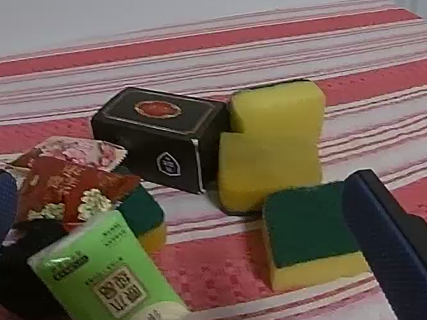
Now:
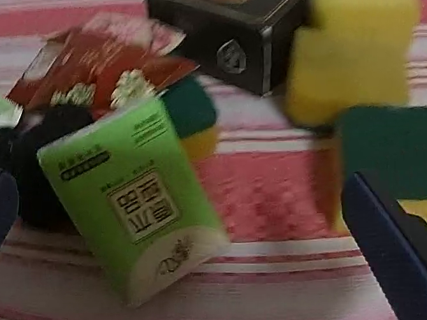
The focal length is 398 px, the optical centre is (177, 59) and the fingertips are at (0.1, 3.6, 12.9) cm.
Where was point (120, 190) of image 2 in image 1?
[99, 283]
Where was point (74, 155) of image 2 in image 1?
[61, 261]
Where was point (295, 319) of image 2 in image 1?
out of view
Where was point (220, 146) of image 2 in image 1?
[170, 238]
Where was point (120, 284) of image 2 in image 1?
out of view
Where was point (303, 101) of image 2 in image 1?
[233, 194]
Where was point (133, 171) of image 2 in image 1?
[107, 267]
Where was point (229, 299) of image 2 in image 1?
out of view
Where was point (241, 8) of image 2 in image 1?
[172, 123]
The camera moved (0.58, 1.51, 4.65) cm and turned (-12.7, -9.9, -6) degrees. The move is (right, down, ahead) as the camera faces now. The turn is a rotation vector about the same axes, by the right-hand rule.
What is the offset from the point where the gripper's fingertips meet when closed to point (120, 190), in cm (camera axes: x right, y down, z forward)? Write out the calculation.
Same point in image 1: (99, 283)
Lens distortion: too large to triangulate
Estimated depth ≈ 13.1 cm
Right of the camera ≈ -2.0 cm
Down from the camera ≈ 4.5 cm
Offset = (right, down, depth) - fingertips = (-2.0, 4.5, 13.1) - (0.1, 3.6, 12.9) = (-2.1, 0.9, 0.2) cm
Between the fingers? maybe
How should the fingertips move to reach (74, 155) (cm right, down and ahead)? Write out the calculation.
Same point in image 1: (61, 261)
Lens distortion: too large to triangulate
Estimated depth ≈ 12.7 cm
Right of the camera ≈ -3.5 cm
Down from the camera ≈ 3.2 cm
Offset = (right, down, depth) - fingertips = (-3.5, 3.2, 12.7) - (0.1, 3.6, 12.9) = (-3.6, -0.4, -0.2) cm
Between the fingers? maybe
